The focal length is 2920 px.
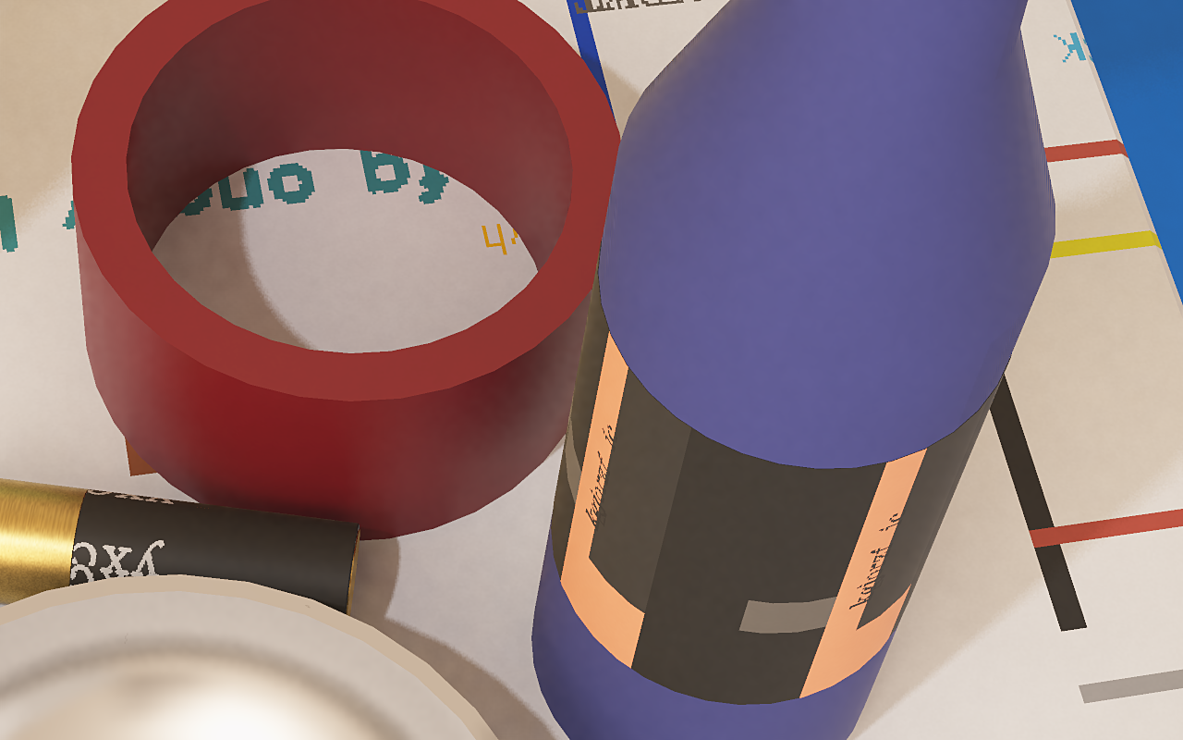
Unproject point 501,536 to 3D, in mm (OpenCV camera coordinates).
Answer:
(-16, 29, 518)

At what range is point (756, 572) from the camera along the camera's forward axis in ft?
1.388

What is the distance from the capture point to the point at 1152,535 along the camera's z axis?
531 millimetres

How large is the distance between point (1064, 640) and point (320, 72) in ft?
0.557

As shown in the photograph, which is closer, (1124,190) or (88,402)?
(88,402)

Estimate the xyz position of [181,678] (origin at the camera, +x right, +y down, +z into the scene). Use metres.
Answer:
(-0.067, 0.051, 0.479)

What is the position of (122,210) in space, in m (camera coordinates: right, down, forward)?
(-0.078, -0.027, 0.488)

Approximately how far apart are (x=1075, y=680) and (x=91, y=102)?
0.652ft

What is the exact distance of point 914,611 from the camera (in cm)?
51.8

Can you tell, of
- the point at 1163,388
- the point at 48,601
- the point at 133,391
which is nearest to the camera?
the point at 48,601

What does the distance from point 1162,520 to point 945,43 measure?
211 millimetres

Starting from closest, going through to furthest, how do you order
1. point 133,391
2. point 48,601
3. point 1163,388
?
point 48,601
point 133,391
point 1163,388

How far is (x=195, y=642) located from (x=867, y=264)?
0.159 metres

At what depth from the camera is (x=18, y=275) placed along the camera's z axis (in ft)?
1.759

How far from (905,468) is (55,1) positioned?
23.9 centimetres

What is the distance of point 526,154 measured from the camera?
0.531 metres

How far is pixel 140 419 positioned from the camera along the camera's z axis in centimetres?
50.7

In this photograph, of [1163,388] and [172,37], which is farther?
[1163,388]

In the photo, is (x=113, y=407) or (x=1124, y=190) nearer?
(x=113, y=407)

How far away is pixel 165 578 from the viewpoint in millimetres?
470

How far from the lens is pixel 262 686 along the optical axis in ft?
1.572

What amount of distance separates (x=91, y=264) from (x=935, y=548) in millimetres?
158

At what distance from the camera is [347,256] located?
0.545 meters
